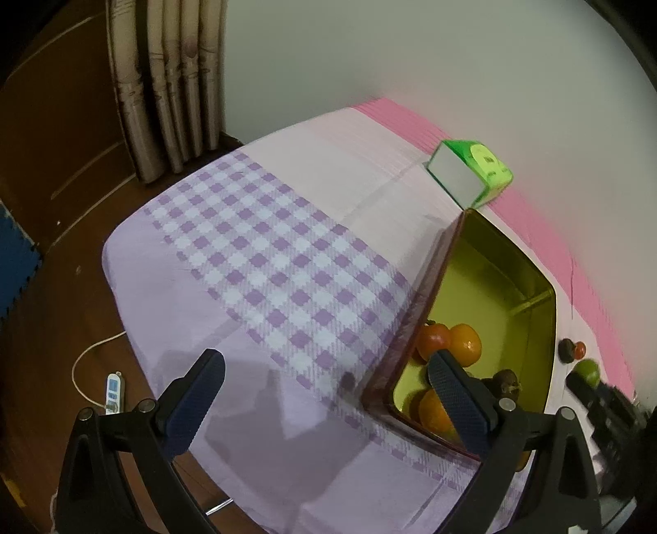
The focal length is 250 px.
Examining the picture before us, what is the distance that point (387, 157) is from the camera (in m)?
0.336

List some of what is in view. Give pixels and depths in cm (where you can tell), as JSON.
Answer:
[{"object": "dark wrinkled fruit", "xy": [506, 380], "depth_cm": 16.8}, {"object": "red tomato", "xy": [434, 340], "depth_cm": 19.2}, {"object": "curtain", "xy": [172, 78]}, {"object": "switch", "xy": [113, 390]}, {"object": "purple checked tablecloth", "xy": [279, 271], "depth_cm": 21.9}, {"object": "small green ball", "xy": [587, 372]}]

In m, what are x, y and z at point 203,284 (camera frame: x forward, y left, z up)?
(0.198, 0.105, -0.005)

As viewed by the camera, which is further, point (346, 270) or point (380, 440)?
point (346, 270)

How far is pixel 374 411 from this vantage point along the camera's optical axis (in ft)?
0.563

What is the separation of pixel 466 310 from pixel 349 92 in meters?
0.577

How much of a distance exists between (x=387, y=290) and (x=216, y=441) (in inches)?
7.68

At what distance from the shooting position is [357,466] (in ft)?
0.521

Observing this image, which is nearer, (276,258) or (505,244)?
(276,258)

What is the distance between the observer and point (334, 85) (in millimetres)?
514

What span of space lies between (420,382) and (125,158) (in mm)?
1261

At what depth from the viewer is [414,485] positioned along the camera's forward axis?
15.5cm

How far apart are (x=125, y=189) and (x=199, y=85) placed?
554 millimetres

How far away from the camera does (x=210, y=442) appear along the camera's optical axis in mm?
145

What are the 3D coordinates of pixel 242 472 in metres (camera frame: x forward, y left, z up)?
(0.140, 0.063, -0.144)

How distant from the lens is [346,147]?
12.79 inches

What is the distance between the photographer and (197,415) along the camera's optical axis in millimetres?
75

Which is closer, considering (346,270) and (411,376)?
(411,376)
